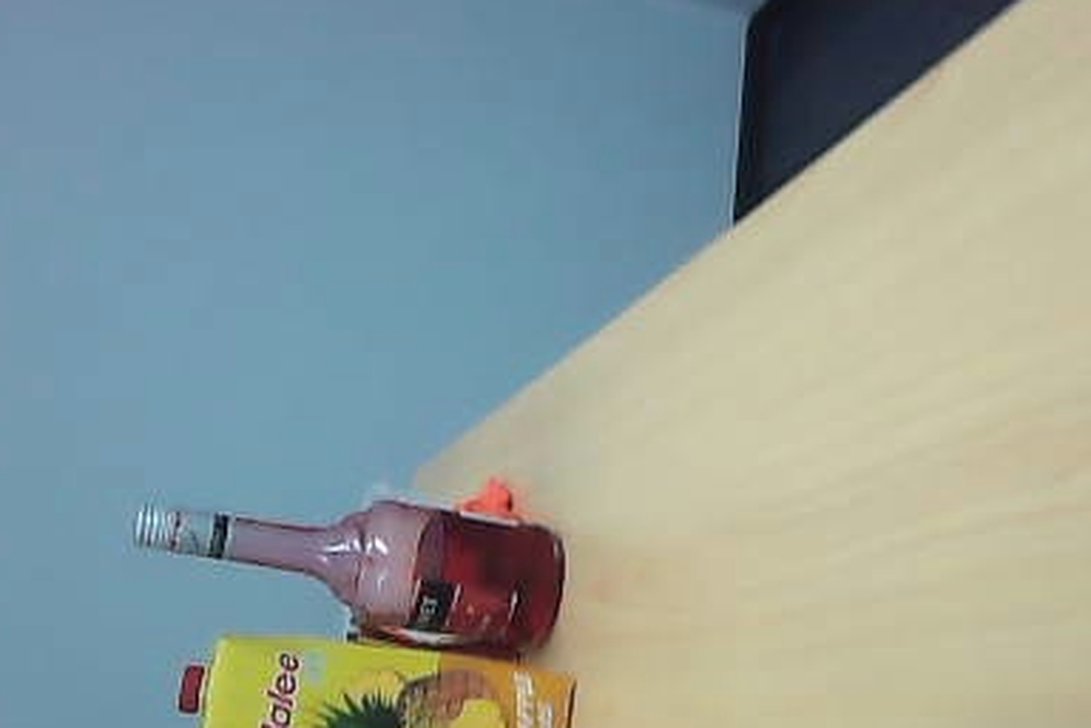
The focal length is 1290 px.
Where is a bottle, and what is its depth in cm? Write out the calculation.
Position in the image: (444, 578)
Edge pixels: (138, 529), (558, 597)
Span in pixels = sqrt((558 - 138)**2 + (597 - 529)**2) = 425 px
True span ~ 28.3 cm
Distance = focal length * true span / span in pixels = 1290 * 28.3 / 425 = 85.9 cm
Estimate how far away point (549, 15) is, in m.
2.064
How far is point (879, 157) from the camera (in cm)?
59.8
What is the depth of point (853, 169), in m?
0.617
